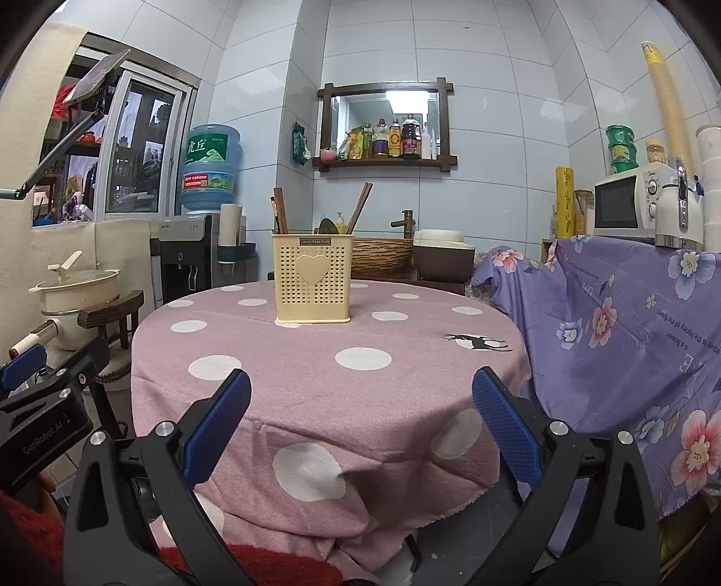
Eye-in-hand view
How far is the cream perforated utensil holder at pixel (x=311, y=283) from where the picture was taken?
A. 29 cm
B. 47 cm
=> B
How far is the round tabletop at pixel (x=405, y=378) from where the picture was taken?
A. 8 cm
B. 16 cm
C. 4 cm
D. 30 cm
=> D
How far is the spot at pixel (x=265, y=187) from where the picture was taken?
A. 113 cm
B. 234 cm
=> A
How far is the spot at pixel (x=436, y=131) from where the picture was taken?
A. 63 cm
B. 127 cm
=> B
How far is the spot at pixel (x=268, y=267) from where the picture was taken?
A. 55 cm
B. 25 cm
C. 120 cm
=> C
